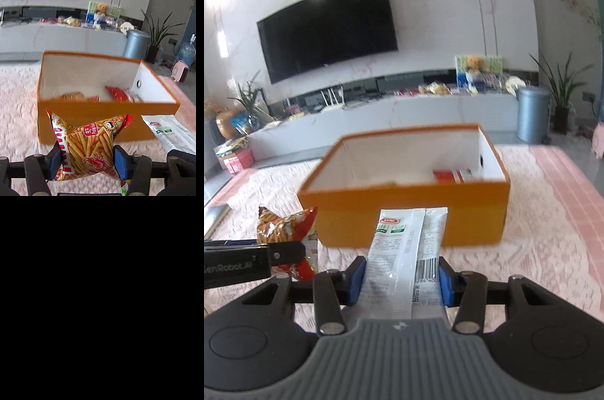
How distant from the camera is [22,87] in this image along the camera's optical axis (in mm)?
444

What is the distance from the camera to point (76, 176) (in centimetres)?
13.2

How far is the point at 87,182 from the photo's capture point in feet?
0.871

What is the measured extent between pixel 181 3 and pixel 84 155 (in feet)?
8.294

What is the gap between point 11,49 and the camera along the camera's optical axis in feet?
4.975

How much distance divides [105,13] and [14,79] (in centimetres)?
161.4

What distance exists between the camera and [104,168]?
131 millimetres

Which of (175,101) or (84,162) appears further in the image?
(175,101)

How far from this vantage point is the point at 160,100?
403mm

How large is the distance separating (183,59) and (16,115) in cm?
244.5

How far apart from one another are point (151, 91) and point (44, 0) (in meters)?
1.685

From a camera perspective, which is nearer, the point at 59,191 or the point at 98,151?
the point at 98,151

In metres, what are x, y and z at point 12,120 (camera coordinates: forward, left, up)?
(0.343, 0.198, -0.049)

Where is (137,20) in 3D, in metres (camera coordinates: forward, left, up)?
(1.919, -0.522, 1.013)

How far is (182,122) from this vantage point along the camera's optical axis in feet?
1.559

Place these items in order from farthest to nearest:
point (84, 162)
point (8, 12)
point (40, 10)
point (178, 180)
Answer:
point (40, 10)
point (8, 12)
point (84, 162)
point (178, 180)

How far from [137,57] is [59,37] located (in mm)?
851

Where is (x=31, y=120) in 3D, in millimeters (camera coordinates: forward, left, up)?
(356, 154, -50)

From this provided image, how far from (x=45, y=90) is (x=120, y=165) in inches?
15.11

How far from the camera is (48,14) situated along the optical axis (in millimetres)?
1682

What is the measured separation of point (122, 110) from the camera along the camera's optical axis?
11.39 inches

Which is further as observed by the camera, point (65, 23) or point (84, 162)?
point (65, 23)

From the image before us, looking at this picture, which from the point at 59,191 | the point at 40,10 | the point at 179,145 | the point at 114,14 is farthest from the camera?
the point at 114,14
